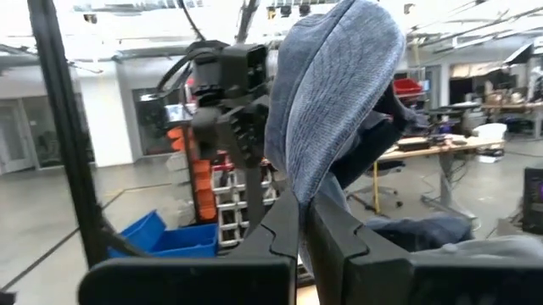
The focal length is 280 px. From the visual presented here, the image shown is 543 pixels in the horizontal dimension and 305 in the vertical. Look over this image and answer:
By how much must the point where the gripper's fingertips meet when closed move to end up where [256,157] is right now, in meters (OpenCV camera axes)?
(-0.026, -0.015, 0.156)

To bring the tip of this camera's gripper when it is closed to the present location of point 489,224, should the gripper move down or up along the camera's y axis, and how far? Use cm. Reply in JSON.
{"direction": "down", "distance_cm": 66.6}

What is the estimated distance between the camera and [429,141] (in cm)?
281.4

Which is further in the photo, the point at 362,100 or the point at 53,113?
the point at 53,113

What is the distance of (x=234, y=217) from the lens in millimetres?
2370

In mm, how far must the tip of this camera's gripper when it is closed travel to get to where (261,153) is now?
161

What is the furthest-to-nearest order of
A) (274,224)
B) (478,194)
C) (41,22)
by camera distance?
(478,194)
(41,22)
(274,224)

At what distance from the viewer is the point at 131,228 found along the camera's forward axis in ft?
7.77

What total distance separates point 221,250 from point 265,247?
245.4cm

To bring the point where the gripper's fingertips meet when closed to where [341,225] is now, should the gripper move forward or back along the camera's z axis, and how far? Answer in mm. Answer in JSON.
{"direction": "back", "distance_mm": 36}

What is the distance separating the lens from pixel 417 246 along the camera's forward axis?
403 millimetres

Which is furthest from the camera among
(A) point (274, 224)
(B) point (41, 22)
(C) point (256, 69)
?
(B) point (41, 22)

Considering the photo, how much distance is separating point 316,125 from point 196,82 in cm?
30.3

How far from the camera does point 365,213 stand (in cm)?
305.6

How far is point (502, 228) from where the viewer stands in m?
2.33

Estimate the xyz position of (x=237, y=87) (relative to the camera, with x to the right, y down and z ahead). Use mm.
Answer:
(-41, -78, 320)

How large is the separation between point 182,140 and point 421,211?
104.37 inches

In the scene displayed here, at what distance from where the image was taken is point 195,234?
8.087 ft

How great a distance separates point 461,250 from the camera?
1.121 feet

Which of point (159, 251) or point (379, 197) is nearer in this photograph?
point (159, 251)

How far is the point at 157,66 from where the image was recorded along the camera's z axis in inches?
202.08

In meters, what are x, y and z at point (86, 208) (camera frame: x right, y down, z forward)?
(-0.393, 0.116, 0.571)

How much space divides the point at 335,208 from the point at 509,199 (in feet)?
13.23

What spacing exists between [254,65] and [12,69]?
6175 mm

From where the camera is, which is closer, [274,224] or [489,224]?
[274,224]

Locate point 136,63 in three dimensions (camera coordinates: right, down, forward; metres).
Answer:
(-2.544, -1.678, 5.065)

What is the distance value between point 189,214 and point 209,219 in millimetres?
248
